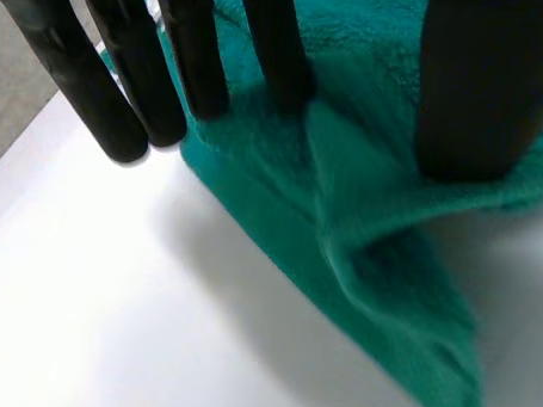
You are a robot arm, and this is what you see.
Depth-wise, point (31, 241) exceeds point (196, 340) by 142 mm.
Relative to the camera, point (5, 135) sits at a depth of 517 mm.
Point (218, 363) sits 224 mm from the camera.
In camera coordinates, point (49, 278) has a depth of 337 mm.
